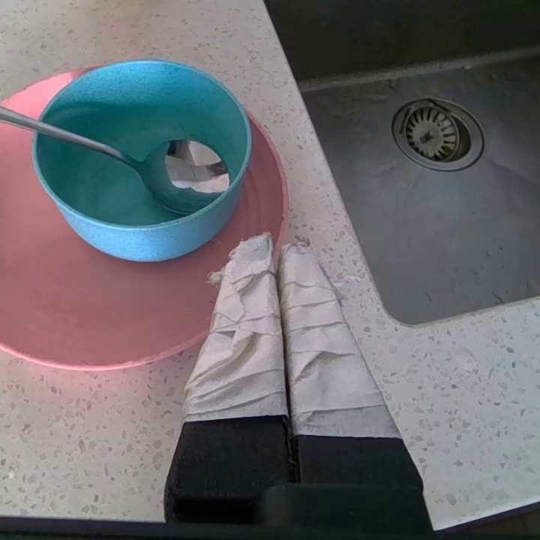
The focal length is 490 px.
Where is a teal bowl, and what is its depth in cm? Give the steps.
Location: (140, 103)
Opposite edges: (113, 256), (164, 61)
Span in the image = √((164 - 113)² + (256 - 61)²) = 202 px
Physical span ≈ 12.0 cm
Depth = focal length × physical span / span in the image = 490 × 12.0 / 202 = 29.1 cm
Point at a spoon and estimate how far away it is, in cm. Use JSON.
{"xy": [183, 182], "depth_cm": 27.3}
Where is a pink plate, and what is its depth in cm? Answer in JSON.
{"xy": [83, 310], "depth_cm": 26.6}
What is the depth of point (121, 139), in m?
0.303
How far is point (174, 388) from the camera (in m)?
0.260
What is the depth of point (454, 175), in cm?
60.6
